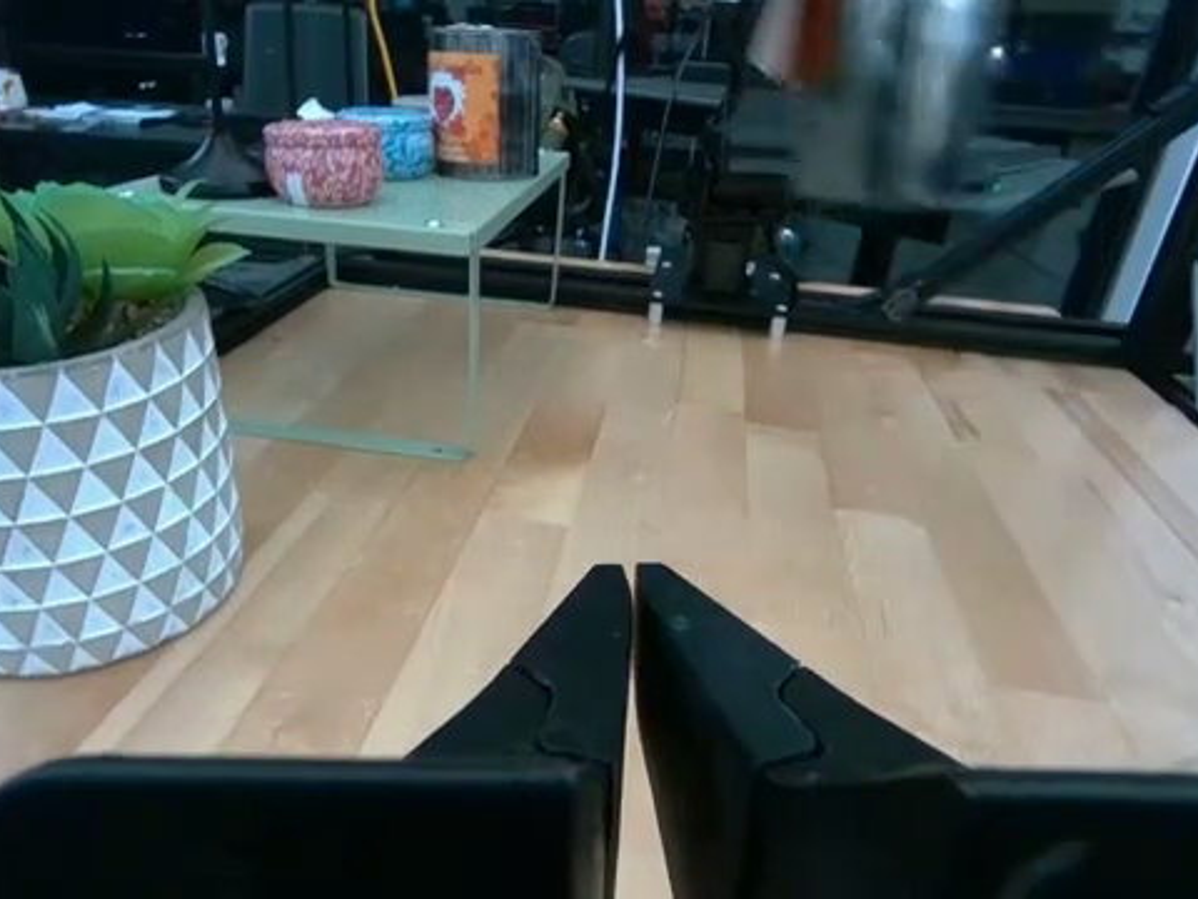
Q1. With only the camera's flash lighting them and equally reflective surfaces, which should I tell someone will look dimmer, the green succulent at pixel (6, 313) or the blue patterned candle at pixel (405, 123)?
A1. the blue patterned candle

Q2. Should I tell a person facing the camera to turn to their left from the green succulent to find the blue patterned candle at pixel (405, 123)?
A2. yes

Q3. An arrow in the image starts at the blue patterned candle at pixel (405, 123) and ends at the green succulent. Ignoring vertical movement, which way does it point, right or left?
A3. left

Q4. Suppose the pink speckled round candle at pixel (323, 153) gets flicked horizontally so it leaves the picture as soon as possible. Does it go right or left?
A4. left

Q5. If a lamp at the camera lit two equally pale objects, which would get less light, the green succulent or the pink speckled round candle at pixel (323, 153)?
A5. the pink speckled round candle

